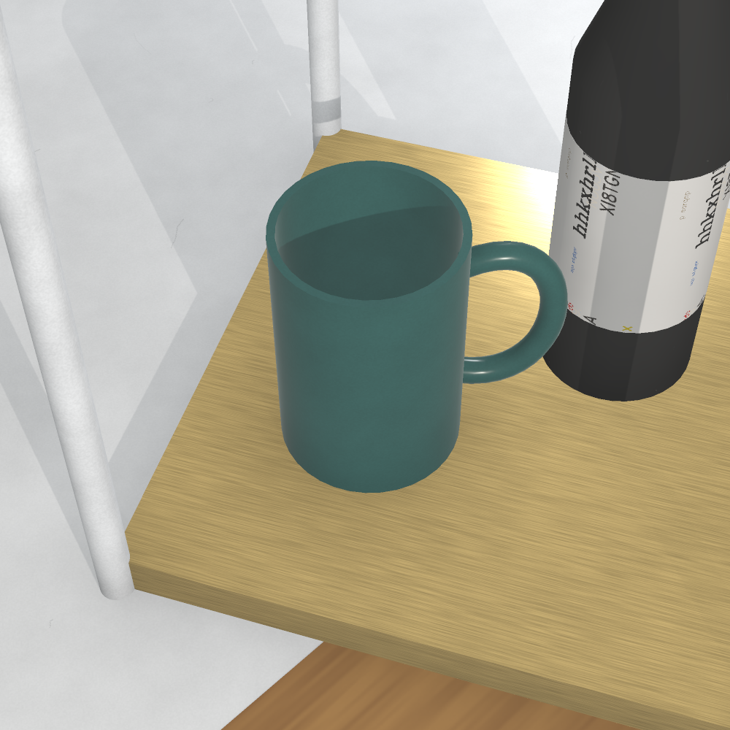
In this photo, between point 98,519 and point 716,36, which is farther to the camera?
point 98,519

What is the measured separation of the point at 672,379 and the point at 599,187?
109 millimetres

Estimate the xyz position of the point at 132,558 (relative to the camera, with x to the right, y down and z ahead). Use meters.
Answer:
(-0.083, 0.069, 0.531)

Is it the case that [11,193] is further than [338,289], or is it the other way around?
[338,289]

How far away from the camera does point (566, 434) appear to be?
565mm

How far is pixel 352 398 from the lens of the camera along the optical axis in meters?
0.507

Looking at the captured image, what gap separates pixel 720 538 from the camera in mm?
534

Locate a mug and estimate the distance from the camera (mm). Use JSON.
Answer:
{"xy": [392, 353], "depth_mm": 489}

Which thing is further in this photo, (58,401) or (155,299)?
(155,299)

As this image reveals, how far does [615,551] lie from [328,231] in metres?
0.152

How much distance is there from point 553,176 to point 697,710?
258 mm

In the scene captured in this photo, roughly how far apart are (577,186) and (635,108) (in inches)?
1.81

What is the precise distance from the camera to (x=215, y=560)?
1.739 ft

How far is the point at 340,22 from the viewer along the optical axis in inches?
29.73

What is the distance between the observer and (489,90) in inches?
28.36

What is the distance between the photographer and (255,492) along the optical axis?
0.549 metres

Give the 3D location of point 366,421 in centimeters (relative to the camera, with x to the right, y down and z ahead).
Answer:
(0.0, 2.0, 51.5)

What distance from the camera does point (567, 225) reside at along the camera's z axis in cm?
52.6
